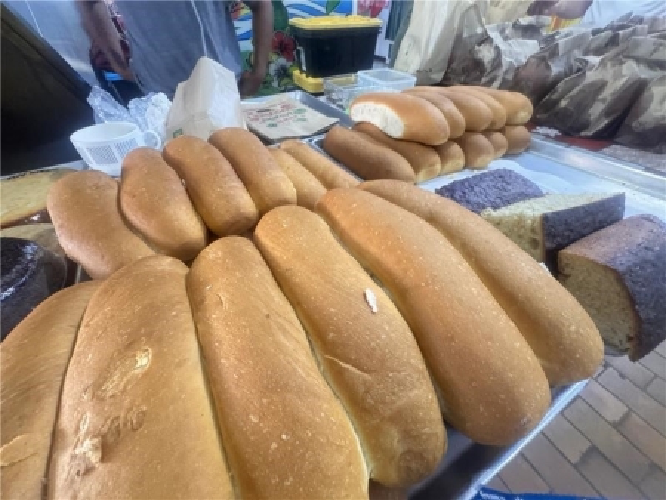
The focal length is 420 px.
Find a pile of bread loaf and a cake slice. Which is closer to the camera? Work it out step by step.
Pile of bread loaf: pixel (429, 132), depth ≈ 77.2 cm
Cake slice: pixel (555, 221), depth ≈ 55.7 cm
Comparison: 55.7 < 77.2
Closer: cake slice
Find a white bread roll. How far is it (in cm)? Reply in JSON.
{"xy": [358, 346], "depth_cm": 35.8}
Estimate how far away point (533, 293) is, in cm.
41.0
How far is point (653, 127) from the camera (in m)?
0.91
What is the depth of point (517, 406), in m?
0.36
